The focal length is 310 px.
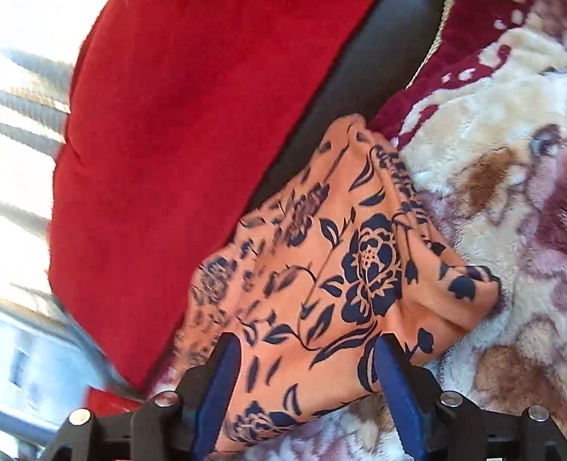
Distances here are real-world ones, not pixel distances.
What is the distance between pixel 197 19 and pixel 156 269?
1.543 ft

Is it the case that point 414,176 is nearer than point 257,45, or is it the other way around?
point 414,176

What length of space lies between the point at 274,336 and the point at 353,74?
310mm

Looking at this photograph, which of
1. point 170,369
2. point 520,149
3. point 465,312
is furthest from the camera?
point 170,369

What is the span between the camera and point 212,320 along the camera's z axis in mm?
385

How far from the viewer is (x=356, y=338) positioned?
0.586ft

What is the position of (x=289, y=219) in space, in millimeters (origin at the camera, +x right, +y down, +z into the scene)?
(7, -13, 346)

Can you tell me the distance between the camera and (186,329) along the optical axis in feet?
1.40

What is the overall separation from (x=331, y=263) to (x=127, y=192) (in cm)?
48.8

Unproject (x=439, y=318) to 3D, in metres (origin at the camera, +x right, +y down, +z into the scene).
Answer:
(0.077, 0.043, 0.135)

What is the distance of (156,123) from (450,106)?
44.2 cm

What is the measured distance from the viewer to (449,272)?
0.405 feet

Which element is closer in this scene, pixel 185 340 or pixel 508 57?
pixel 508 57

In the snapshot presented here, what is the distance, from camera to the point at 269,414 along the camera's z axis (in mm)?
200

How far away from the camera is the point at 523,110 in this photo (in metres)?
0.16

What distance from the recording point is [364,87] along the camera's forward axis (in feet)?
1.12

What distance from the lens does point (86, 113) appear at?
1.750 feet

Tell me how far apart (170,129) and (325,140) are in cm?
27.4

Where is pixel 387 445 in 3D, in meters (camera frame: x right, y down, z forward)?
(0.061, 0.127, 0.145)

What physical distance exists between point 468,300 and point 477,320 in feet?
0.05

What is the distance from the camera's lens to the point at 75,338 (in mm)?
1246

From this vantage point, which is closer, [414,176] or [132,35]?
[414,176]

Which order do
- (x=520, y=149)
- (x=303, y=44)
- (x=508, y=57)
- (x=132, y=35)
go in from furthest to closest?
(x=132, y=35) > (x=303, y=44) > (x=508, y=57) > (x=520, y=149)
